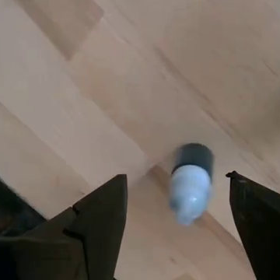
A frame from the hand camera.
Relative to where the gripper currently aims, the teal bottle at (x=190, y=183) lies 3 millimetres to the right and 4 millimetres up.
